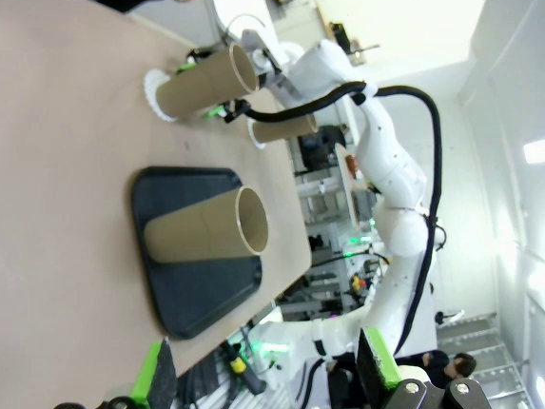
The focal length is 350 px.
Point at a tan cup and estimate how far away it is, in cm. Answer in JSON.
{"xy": [224, 225], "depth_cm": 39.2}
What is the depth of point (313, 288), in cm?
273.6
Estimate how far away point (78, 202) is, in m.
0.383
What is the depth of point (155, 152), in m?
0.529
